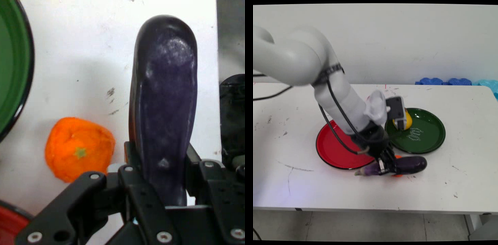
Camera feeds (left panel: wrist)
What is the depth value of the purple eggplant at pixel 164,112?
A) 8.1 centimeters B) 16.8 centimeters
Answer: B
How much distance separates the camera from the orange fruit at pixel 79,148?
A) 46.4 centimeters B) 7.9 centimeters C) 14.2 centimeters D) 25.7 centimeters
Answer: D
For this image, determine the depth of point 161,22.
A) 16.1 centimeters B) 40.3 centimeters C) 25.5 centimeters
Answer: A
